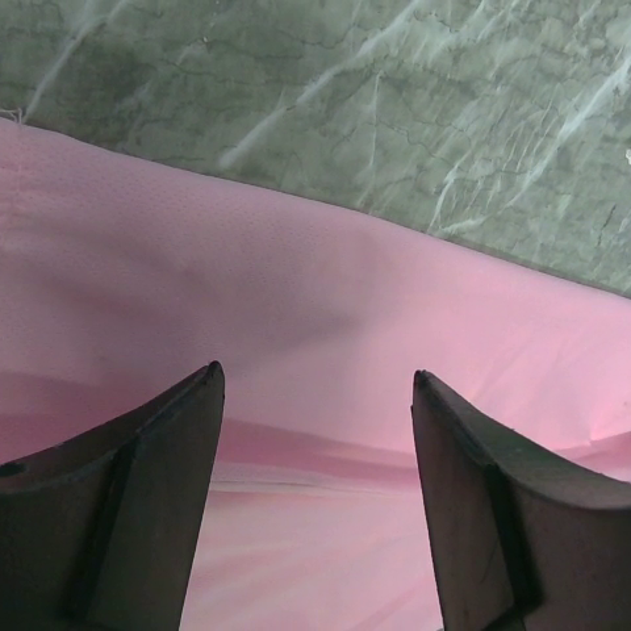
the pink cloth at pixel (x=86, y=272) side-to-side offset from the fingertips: left: 6.0 cm
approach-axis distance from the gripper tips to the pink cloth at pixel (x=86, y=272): 1.2 cm
